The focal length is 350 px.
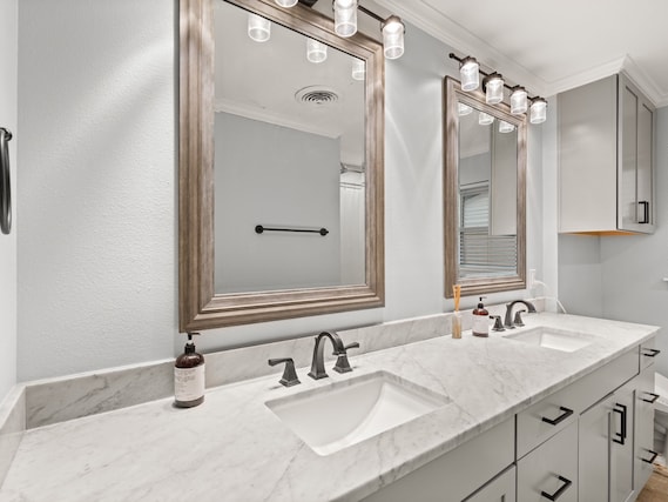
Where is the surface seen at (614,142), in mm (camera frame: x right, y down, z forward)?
(1679, -647, 2141)

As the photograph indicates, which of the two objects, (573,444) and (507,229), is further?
(507,229)

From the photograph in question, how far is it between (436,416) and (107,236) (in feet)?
3.06

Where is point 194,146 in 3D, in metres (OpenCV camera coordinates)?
(-0.40, -0.30, 1.00)

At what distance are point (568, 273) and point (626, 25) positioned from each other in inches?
58.0

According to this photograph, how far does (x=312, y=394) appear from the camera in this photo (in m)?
1.04

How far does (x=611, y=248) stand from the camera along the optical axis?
2837 millimetres

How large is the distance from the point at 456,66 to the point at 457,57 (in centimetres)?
4

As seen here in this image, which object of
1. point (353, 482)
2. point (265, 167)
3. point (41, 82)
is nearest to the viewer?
point (353, 482)

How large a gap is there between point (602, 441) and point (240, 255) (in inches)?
62.1

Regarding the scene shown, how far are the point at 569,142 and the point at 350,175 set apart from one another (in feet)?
5.91

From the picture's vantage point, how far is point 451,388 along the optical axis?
104 cm

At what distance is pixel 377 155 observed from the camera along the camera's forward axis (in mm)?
1432

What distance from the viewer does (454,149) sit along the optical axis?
1.75 meters

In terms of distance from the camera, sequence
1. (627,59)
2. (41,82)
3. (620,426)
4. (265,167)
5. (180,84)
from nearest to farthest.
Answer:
(41,82) → (180,84) → (265,167) → (620,426) → (627,59)

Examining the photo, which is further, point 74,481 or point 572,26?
point 572,26

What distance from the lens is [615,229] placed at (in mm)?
2147

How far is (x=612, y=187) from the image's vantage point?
2153 millimetres

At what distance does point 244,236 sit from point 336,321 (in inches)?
18.7

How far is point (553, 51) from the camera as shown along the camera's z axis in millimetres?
1982

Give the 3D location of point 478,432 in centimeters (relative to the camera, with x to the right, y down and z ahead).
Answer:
(33, 42, 83)

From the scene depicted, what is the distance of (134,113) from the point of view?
929 millimetres

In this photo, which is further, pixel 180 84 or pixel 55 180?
pixel 180 84
